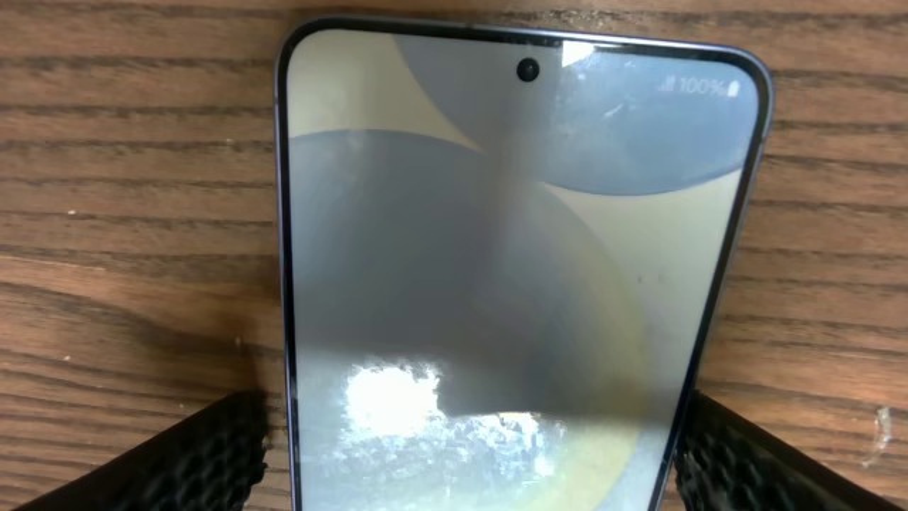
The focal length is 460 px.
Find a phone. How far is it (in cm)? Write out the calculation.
Pixel: (518, 163)
Endpoints: (281, 264), (727, 264)
Apparent size = 727 − 281 = 446 px
Physical size ≈ 7.7 cm
Distance = focal length × physical size ÷ apparent size = 460 × 7.7 ÷ 446 = 7.9 cm
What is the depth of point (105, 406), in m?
0.096
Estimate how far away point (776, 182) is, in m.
0.082
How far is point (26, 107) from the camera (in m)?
0.077
